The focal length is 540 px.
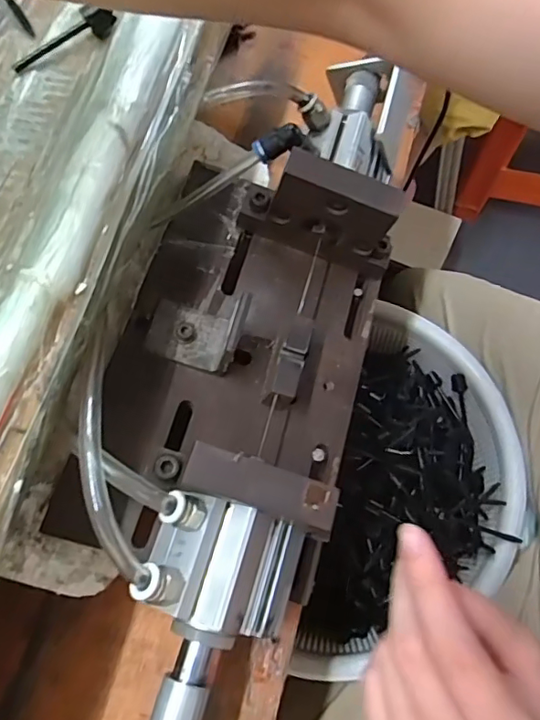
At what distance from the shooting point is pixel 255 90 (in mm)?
312

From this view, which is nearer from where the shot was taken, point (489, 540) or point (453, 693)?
point (453, 693)

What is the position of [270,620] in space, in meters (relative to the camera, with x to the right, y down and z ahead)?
(0.001, 0.123, 0.260)

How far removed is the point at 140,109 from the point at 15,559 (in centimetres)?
23.8

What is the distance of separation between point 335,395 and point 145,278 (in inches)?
5.43

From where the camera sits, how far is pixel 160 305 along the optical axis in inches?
12.86

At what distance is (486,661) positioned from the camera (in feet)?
0.632

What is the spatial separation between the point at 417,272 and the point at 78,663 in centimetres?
53.7

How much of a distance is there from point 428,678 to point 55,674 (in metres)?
0.219

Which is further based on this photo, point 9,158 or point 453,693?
point 9,158

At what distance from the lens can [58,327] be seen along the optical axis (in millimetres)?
235

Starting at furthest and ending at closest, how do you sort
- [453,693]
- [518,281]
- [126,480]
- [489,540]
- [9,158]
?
[518,281]
[489,540]
[9,158]
[126,480]
[453,693]

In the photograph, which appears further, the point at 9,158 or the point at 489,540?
the point at 489,540

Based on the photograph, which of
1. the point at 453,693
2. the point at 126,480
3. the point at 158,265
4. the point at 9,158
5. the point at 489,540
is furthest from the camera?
the point at 489,540

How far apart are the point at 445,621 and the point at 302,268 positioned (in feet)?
0.754

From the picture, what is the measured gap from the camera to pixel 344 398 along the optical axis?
1.115 ft

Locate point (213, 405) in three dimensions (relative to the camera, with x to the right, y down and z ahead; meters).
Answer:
(-0.033, 0.026, 0.321)

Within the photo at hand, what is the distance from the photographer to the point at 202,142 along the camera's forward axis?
0.390 m

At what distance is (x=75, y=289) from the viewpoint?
238 millimetres

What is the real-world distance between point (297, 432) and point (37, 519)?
15.0cm

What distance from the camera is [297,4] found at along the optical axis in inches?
7.92

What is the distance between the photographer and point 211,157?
39.3 cm

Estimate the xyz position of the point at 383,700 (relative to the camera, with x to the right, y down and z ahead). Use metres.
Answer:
(0.047, 0.138, 0.222)
